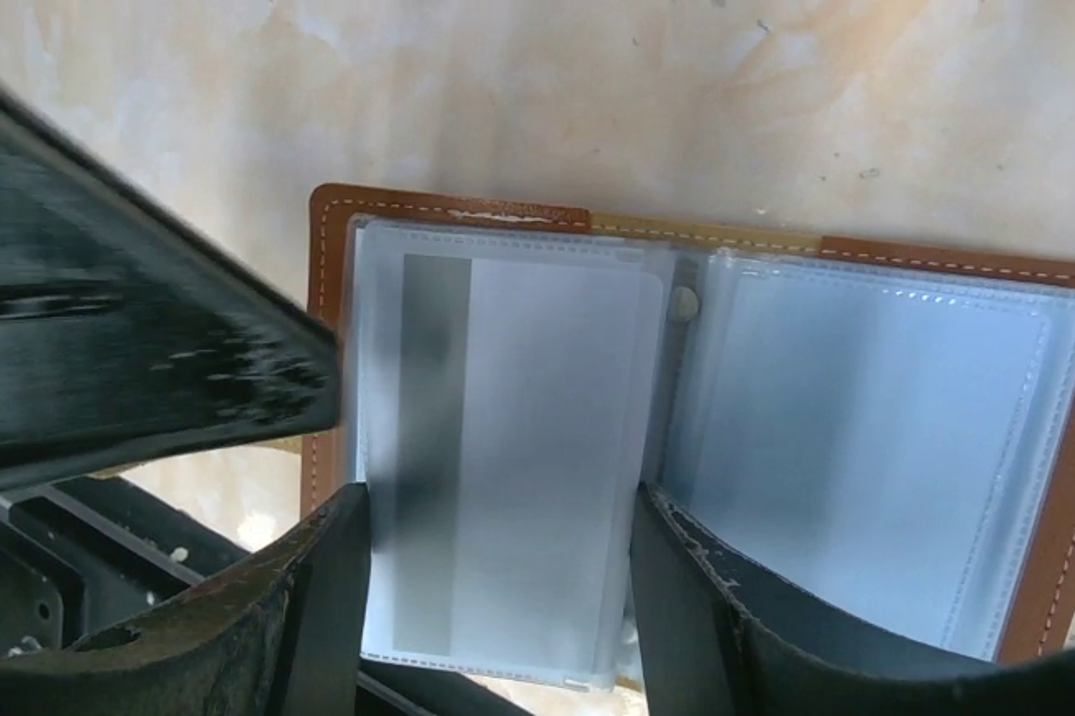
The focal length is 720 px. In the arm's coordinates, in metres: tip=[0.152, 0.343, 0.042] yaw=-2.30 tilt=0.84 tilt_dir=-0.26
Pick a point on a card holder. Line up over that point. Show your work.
Card holder: pixel (866, 395)
Where the gripper would land: (505, 499)
Offset right in the picture: about 0.066 m
Offset up in the picture: about 0.024 m
Picture right, in the arm's axes = (cos(yaw), sin(yaw)) = (cos(-2.30), sin(-2.30)) = (-0.666, -0.746)
Picture up, in the arm's axes = (-sin(yaw), cos(yaw)) = (0.746, -0.666)
Move = offset right * picture right + offset up * picture up = 0.066 * (-0.666, -0.746) + 0.024 * (0.746, -0.666) = (-0.026, -0.065) m
Target = tip + move = (0.152, 0.343) + (-0.026, -0.065) = (0.126, 0.278) m
Distance to move = sqrt((-0.026)^2 + (-0.065)^2) = 0.070 m
Lined up before the move (within 0.02 m)? 0.070 >= 0.02, so no
